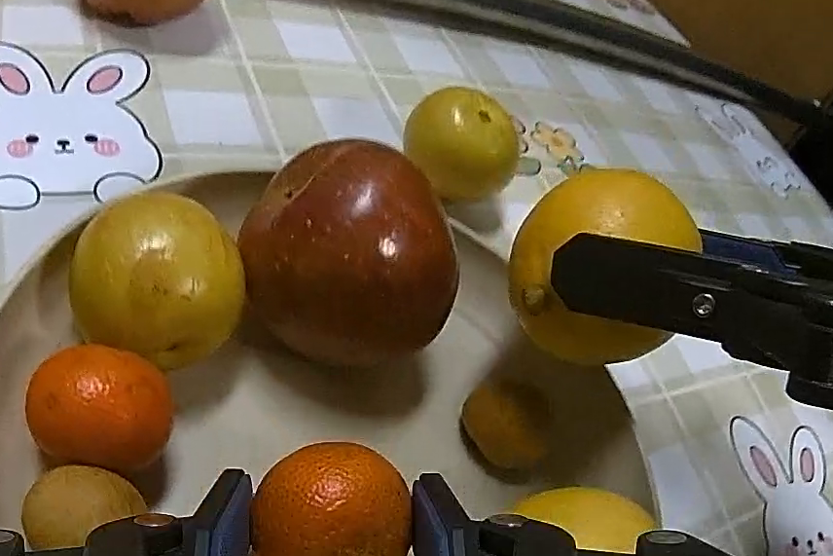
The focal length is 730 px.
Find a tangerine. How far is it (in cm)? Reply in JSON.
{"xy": [332, 508], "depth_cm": 13.7}
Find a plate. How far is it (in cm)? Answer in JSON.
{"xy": [251, 403], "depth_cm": 20.5}
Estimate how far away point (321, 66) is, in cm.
32.8
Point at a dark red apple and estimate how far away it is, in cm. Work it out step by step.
Location: (348, 253)
Edges: (328, 142), (368, 364)
Size in pixels = √((368 − 328)² + (364 − 142)²) = 226 px
Physical size ≈ 6.1 cm
Distance = focal length × physical size ÷ size in pixels = 730 × 6.1 ÷ 226 = 19.7 cm
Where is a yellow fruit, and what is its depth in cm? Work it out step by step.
Location: (154, 267)
Edges: (76, 246), (241, 308)
Size in pixels = √((241 − 76)² + (308 − 246)²) = 176 px
Physical size ≈ 4.4 cm
Distance = focal length × physical size ÷ size in pixels = 730 × 4.4 ÷ 176 = 18.3 cm
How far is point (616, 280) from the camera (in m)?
0.158
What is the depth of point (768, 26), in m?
0.588
